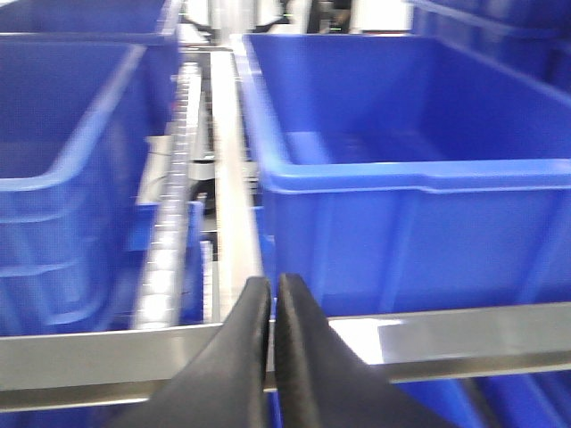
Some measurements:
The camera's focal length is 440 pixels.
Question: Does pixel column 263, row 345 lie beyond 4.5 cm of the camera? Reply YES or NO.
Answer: YES

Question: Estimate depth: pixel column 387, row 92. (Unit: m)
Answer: Around 0.777 m.

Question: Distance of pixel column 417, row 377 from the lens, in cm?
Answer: Pixel column 417, row 377 sits about 40.5 cm away.

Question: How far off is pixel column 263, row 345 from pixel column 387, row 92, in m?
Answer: Roughly 0.745 m in a straight line.

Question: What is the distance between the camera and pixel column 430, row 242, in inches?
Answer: It's roughly 15.2 in from the lens.

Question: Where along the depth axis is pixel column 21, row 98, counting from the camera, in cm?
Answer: The depth is 68.2 cm.

